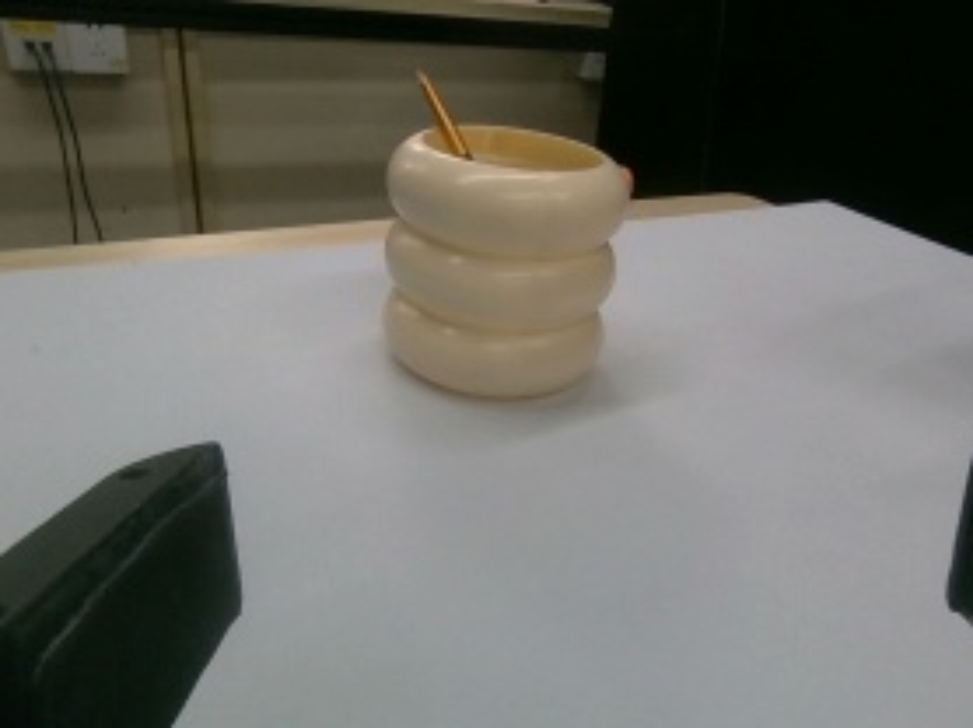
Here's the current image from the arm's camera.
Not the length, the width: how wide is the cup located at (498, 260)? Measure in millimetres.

Measured across, the cup located at (498, 260) comes to 96mm.

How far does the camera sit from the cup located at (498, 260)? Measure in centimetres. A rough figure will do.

Measured from the camera, the cup located at (498, 260) is 30cm away.

